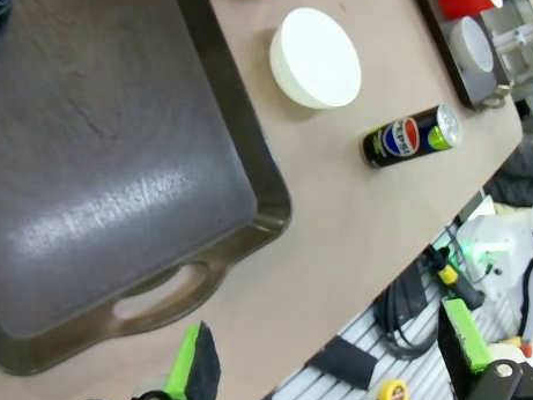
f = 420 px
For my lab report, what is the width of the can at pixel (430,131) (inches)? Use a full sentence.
The can at pixel (430,131) is roughly 1.8 in across.
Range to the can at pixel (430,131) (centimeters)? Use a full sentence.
The range from the camera to the can at pixel (430,131) is 43.0 cm.
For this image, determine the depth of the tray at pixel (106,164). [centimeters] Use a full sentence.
The distance from the camera to the tray at pixel (106,164) is 30.0 cm.
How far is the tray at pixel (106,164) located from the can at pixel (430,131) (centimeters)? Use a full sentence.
The 3D distance between the tray at pixel (106,164) and the can at pixel (430,131) comes to 31.7 cm.
